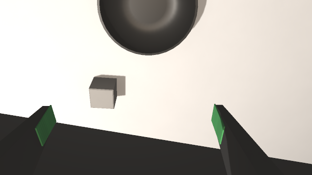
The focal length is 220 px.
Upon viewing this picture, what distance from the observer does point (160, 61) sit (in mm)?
350

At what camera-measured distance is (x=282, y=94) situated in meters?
0.388

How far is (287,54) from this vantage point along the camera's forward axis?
346mm

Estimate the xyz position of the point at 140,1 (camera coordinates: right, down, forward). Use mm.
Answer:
(-21, -117, 296)

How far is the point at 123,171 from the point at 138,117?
1657 millimetres

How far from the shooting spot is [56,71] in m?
0.357

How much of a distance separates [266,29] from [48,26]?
320 mm

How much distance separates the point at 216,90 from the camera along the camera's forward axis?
0.382 m

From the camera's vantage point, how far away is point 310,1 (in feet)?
0.996

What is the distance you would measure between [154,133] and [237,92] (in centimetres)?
17.6

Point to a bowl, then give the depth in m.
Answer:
[147, 23], 0.313 m

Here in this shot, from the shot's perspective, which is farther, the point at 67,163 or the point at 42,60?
the point at 67,163

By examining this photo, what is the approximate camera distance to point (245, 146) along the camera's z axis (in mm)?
91

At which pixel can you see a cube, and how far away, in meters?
(103, 93), 0.336 meters

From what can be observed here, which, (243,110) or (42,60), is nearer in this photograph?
(42,60)

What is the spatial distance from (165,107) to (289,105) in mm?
228

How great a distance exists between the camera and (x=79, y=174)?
1.920 metres

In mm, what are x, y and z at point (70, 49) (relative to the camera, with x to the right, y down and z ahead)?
(-132, -58, 337)

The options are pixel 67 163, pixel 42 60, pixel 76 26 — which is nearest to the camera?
pixel 76 26
